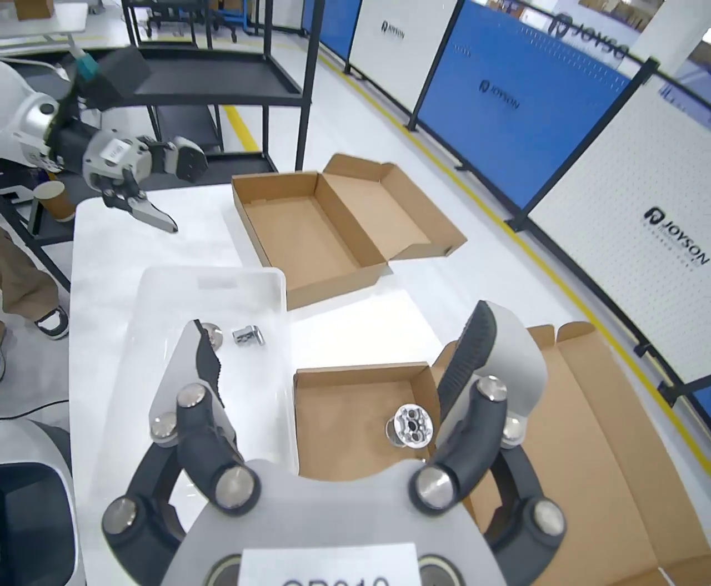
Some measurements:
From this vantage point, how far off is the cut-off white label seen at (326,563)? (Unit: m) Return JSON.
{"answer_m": 0.045}
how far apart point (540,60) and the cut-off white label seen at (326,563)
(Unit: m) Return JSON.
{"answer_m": 2.161}
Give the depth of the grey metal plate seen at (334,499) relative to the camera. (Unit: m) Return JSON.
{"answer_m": 0.055}
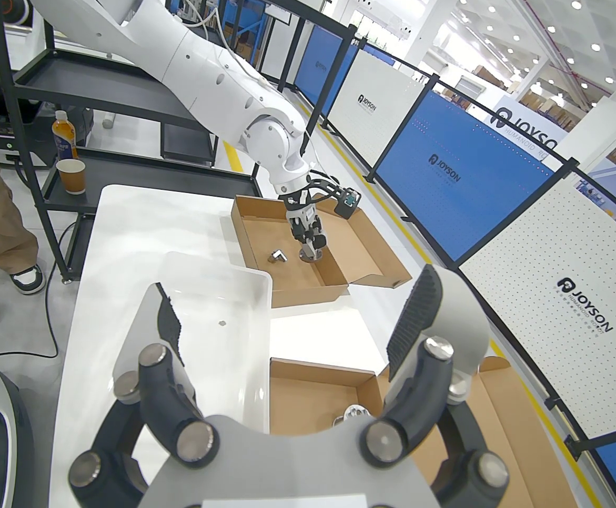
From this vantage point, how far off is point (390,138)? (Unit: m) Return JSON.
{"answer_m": 2.185}
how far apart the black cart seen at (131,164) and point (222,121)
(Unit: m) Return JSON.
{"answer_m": 0.734}
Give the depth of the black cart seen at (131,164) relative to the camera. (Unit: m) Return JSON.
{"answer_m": 0.896}
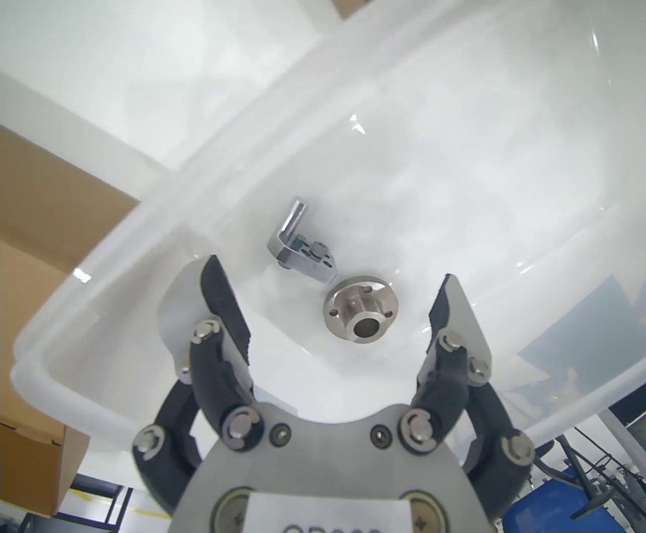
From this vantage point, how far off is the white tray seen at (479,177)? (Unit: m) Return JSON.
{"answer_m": 0.146}
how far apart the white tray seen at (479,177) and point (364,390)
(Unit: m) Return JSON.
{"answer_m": 0.204}
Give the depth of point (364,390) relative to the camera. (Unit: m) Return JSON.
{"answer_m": 0.234}
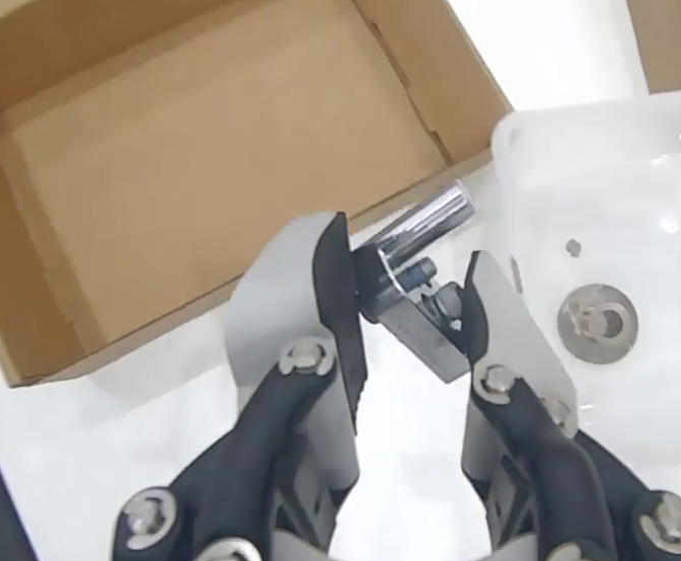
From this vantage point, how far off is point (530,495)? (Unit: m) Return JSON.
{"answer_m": 0.077}
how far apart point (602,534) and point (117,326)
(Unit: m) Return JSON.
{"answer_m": 0.333}
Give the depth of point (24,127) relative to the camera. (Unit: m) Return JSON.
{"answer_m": 0.355}
